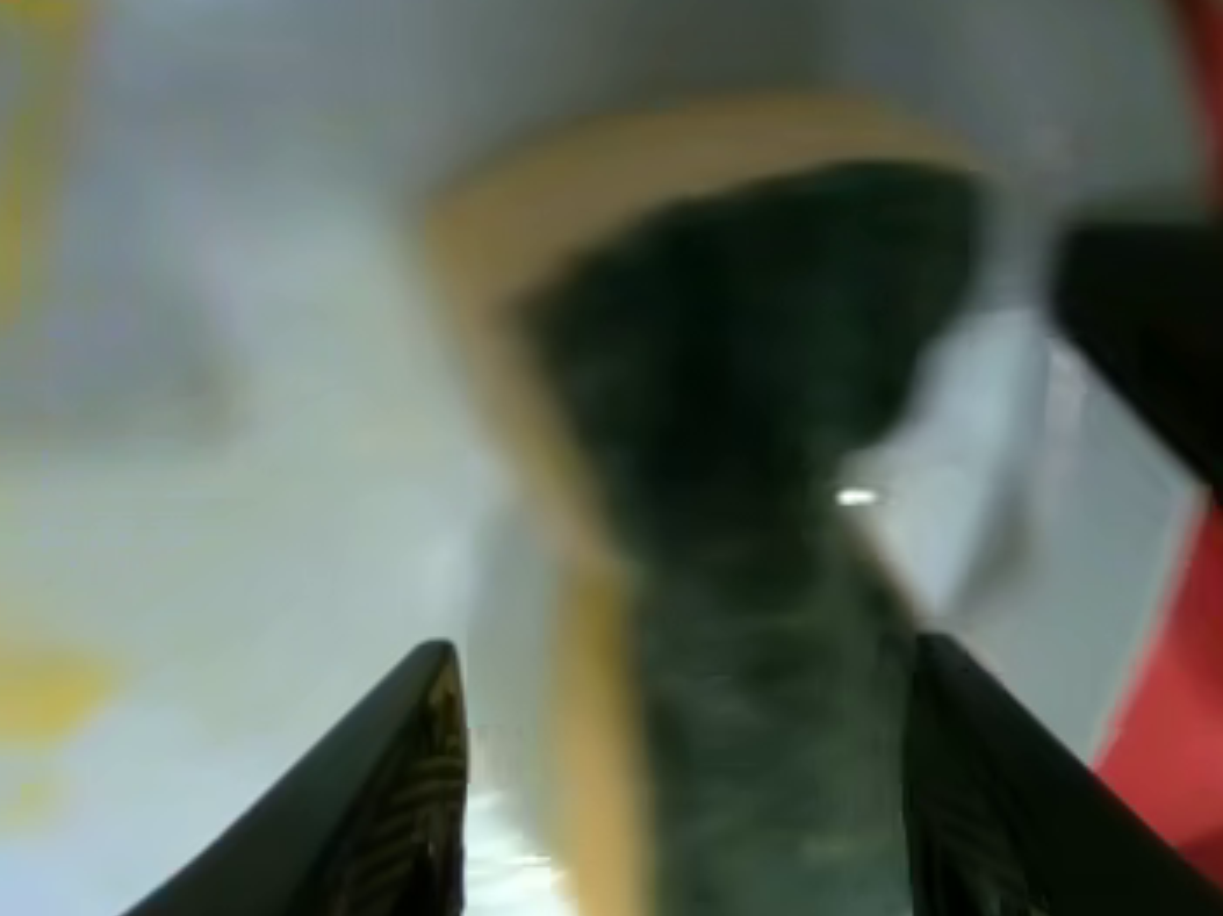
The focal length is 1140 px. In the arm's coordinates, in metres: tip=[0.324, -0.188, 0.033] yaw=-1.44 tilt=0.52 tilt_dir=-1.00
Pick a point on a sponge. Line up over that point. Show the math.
Sponge: pixel (726, 506)
Where the gripper would land: (598, 602)
Error right in the picture ≈ 0.010 m
Error up in the picture ≈ 0.012 m
Picture right, in the arm's axes = (cos(yaw), sin(yaw)) = (cos(-1.44), sin(-1.44)) = (0.130, -0.991)
Picture up, in the arm's axes = (-sin(yaw), cos(yaw)) = (0.991, 0.130)
Move = error right × picture right + error up × picture up = 0.010 × (0.130, -0.991) + 0.012 × (0.991, 0.130) = (0.013, -0.008) m
New position = tip + move = (0.324, -0.188) + (0.013, -0.008) = (0.337, -0.196) m
Distance to move = √(0.013² + (-0.008)²) = 0.015 m
Lined up already (within 0.02 m)? 0.015 < 0.02, so yes
